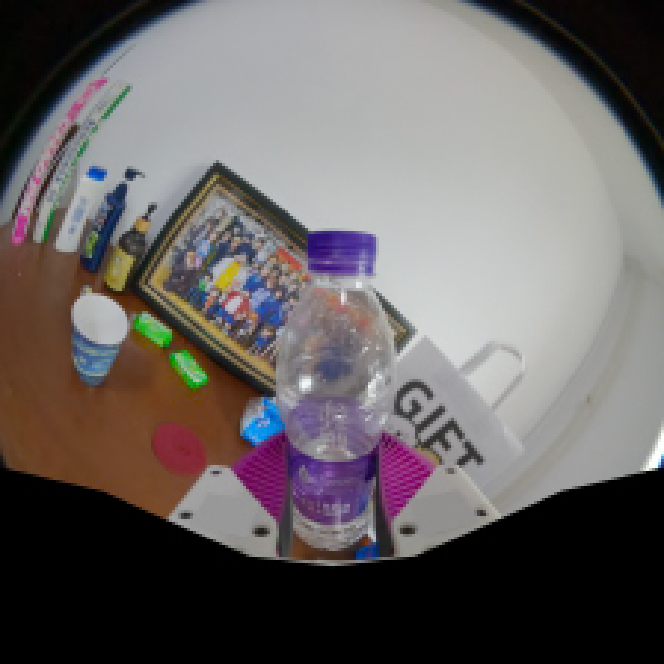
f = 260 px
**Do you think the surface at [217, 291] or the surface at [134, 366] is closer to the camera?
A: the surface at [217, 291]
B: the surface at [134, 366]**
B

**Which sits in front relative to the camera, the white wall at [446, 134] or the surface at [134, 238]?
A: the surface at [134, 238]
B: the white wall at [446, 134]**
A

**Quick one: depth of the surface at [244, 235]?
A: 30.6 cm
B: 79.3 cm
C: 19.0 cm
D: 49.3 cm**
D

